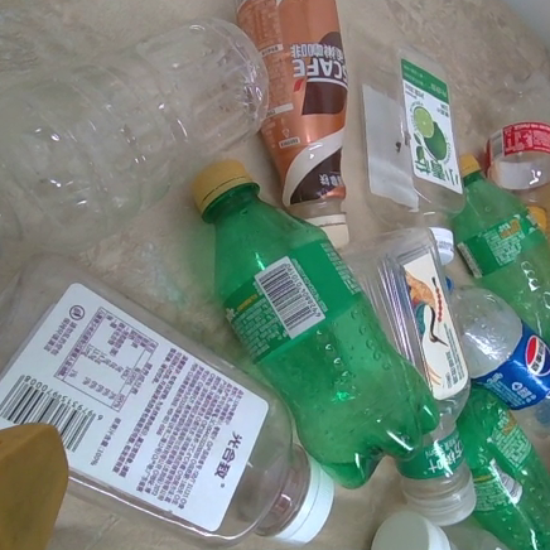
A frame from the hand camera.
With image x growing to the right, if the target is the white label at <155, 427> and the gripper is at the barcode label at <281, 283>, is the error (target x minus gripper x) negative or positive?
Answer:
negative
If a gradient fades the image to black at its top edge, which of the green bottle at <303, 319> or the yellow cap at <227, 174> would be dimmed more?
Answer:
the yellow cap
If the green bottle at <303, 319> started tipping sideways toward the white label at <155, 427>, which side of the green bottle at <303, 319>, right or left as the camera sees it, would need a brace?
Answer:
left
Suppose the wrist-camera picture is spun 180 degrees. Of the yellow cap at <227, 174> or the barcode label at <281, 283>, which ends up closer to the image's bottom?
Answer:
the yellow cap
